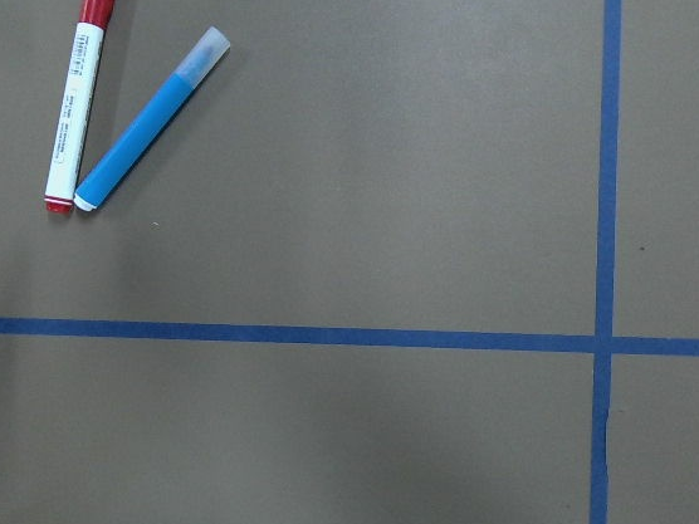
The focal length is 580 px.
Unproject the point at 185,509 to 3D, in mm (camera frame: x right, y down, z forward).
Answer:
(-99, 150, 352)

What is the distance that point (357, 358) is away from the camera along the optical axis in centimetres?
34.9

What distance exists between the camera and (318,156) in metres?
0.347

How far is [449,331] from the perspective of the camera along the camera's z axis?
1.141 ft

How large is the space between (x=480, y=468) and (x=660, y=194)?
193 millimetres

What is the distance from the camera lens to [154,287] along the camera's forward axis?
35.0 centimetres

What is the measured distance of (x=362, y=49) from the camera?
346mm

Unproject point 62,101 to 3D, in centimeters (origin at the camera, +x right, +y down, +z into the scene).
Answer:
(-17.7, -9.9, 34.9)

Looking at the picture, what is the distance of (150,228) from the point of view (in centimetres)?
34.9

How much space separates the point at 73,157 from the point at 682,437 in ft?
1.296

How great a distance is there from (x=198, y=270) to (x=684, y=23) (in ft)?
1.061

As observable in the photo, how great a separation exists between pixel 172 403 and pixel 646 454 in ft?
0.927

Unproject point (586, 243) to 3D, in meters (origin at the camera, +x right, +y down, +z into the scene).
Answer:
(0.139, -0.011, 0.346)

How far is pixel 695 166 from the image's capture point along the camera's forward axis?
0.344 metres

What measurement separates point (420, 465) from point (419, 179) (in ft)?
0.560

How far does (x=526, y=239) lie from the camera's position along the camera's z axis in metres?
0.346

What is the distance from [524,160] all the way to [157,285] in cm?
23.3

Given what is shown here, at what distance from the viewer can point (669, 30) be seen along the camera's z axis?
0.343m
